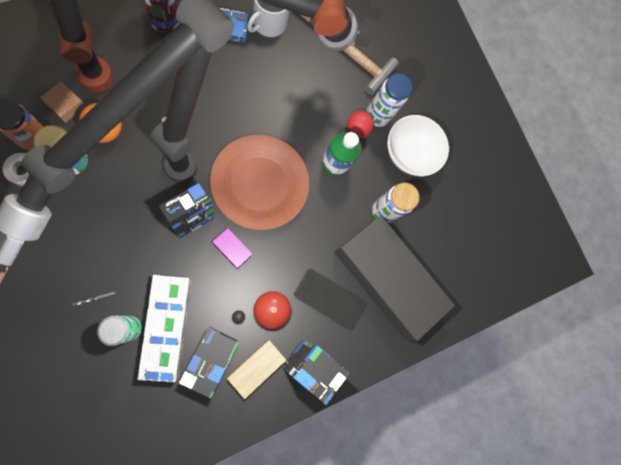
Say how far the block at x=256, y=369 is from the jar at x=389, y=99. 0.652 metres.
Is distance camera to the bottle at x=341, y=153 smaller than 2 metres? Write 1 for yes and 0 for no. 1
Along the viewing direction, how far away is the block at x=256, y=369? 0.924 metres.
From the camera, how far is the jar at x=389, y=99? 0.982 metres.
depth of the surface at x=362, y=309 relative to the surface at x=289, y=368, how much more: 0.143 metres.
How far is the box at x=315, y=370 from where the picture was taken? 0.792 metres.
